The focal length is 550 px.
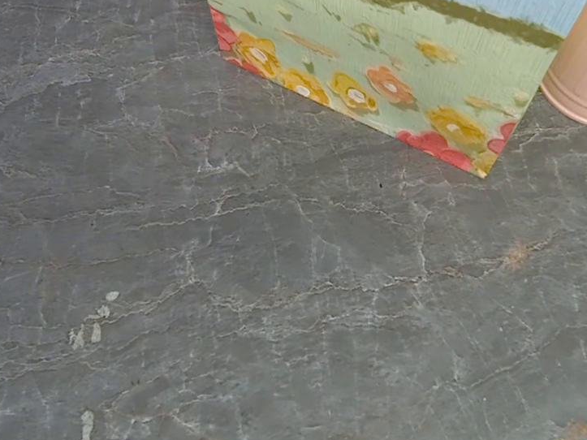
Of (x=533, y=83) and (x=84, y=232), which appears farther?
(x=84, y=232)

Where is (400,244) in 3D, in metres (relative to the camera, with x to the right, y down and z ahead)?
(0.072, 0.014, 0.355)

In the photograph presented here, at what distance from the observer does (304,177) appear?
37.5 cm

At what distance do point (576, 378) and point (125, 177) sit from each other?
310 mm

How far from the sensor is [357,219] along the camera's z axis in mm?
363

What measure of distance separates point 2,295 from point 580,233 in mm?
369

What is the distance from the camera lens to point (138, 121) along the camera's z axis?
39.8 cm

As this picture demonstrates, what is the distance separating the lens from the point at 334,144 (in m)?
0.382

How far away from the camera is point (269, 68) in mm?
391

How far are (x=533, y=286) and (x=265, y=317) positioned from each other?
16.9cm

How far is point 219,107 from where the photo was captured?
0.397 metres

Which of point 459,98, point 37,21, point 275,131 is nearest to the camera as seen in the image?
point 459,98

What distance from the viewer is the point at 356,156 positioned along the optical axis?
378 millimetres

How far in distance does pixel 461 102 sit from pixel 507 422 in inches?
6.85

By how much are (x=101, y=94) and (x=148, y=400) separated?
0.668 feet

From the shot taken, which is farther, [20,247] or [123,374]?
[20,247]

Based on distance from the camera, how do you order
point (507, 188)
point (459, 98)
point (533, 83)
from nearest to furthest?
point (533, 83) → point (459, 98) → point (507, 188)

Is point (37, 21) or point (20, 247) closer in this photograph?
point (20, 247)

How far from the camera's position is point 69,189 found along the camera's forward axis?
38.4 centimetres

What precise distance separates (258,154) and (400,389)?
0.559 feet

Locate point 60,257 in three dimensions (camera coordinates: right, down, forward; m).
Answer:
(-0.144, 0.020, 0.368)

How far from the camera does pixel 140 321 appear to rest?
1.152 ft

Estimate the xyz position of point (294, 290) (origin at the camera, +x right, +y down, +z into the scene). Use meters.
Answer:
(0.003, 0.039, 0.350)
